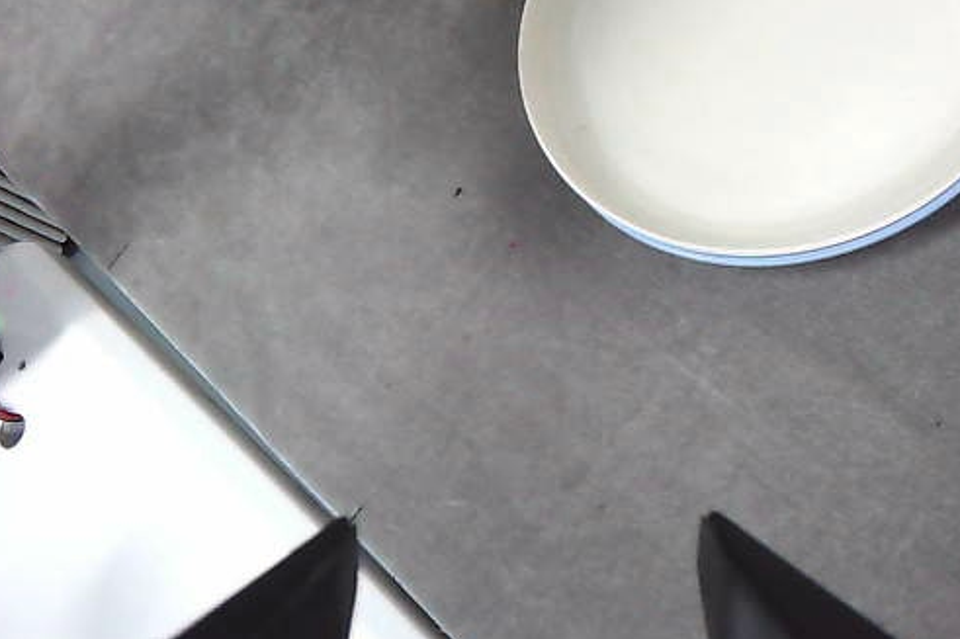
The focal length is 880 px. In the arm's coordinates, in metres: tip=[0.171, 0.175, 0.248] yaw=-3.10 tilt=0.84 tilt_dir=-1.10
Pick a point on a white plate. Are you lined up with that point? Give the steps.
White plate: pixel (792, 53)
Going straight down, the gripper lands at: (784, 630)
Offset right in the picture ≈ 0.026 m
Offset up in the picture ≈ 0.227 m
Picture right, in the arm's axes = (cos(yaw), sin(yaw)) = (cos(-3.10), sin(-3.10)) = (-0.999, -0.042)
Picture up, in the arm's axes = (-sin(yaw), cos(yaw)) = (0.042, -0.999)
Move = offset right × picture right + offset up × picture up = 0.026 × (-0.999, -0.042) + 0.227 × (0.042, -0.999) = (-0.016, -0.228) m
Target = tip + move = (0.171, 0.175) + (-0.016, -0.228) = (0.155, -0.053) m
Distance to move = √((-0.016)² + (-0.228)²) = 0.229 m
Lined up (within 0.02 m)? 0.229 ≥ 0.02, so no
